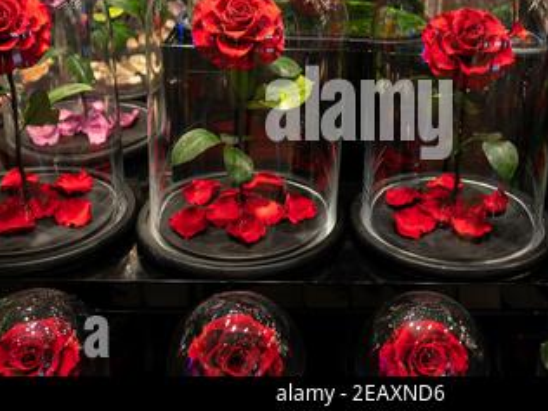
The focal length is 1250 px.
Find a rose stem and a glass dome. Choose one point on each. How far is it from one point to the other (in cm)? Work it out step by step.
Rose stem: pixel (18, 134), depth ≈ 103.7 cm
Glass dome: pixel (240, 106), depth ≈ 102.8 cm
Difference across the image ≈ 18.6 cm
Depth difference = 103.7 - 102.8 = 0.9 cm
Straight-line distance = √(difference across the image² + depth difference²) = √(18.6² + 0.9²) = 18.6 cm
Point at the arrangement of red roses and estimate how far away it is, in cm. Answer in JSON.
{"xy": [243, 58], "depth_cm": 97.4}
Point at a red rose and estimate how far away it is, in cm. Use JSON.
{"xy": [35, 351], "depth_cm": 92.0}
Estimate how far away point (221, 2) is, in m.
0.969
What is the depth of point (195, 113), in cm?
108.7
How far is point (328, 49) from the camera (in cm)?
107.8
